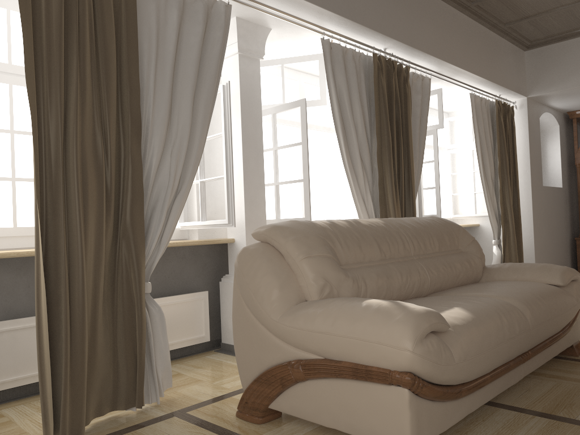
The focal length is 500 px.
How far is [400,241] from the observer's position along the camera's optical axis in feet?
9.23

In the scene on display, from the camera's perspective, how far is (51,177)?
215cm

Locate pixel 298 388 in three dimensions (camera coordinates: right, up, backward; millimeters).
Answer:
(34, -703, -2061)

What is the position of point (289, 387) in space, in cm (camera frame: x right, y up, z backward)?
(0, -71, -210)

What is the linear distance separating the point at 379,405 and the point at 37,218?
157 centimetres

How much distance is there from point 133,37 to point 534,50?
5199mm

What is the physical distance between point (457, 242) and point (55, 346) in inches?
96.2

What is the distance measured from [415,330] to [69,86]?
177 centimetres

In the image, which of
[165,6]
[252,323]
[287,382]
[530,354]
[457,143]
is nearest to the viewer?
[287,382]

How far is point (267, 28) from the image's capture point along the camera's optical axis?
3.61 m

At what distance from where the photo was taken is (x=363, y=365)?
182cm

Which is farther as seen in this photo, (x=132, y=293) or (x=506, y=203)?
(x=506, y=203)

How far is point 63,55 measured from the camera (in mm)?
2180

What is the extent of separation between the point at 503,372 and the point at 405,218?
1.23 metres

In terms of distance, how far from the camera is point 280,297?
86.1 inches

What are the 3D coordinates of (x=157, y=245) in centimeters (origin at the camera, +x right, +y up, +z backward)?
(-69, -15, -261)

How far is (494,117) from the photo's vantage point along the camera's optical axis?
5.76m

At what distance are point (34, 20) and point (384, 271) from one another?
196 cm

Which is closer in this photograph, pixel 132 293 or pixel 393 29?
pixel 132 293

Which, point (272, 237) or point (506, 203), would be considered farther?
point (506, 203)

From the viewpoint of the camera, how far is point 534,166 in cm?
613

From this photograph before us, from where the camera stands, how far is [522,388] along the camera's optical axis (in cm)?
254

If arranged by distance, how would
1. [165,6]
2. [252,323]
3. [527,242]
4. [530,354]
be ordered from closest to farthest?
[252,323] < [530,354] < [165,6] < [527,242]
